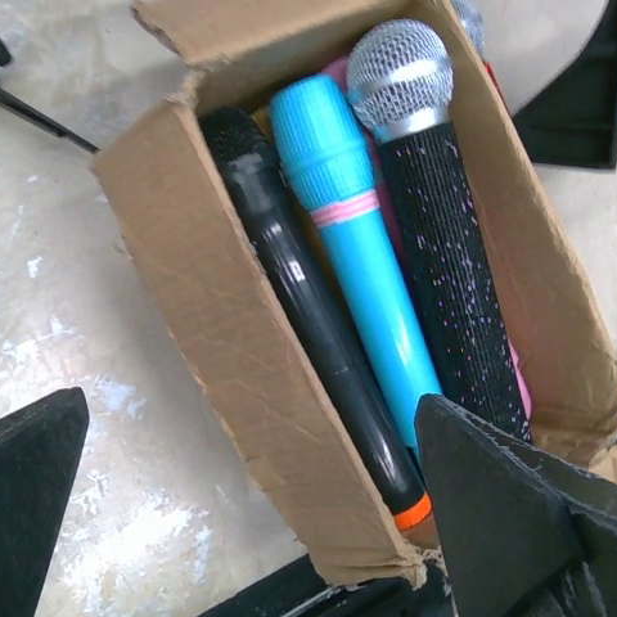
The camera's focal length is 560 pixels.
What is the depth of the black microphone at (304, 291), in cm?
29.3
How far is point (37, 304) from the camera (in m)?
0.324
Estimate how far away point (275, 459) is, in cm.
26.0
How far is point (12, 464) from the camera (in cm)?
10.6
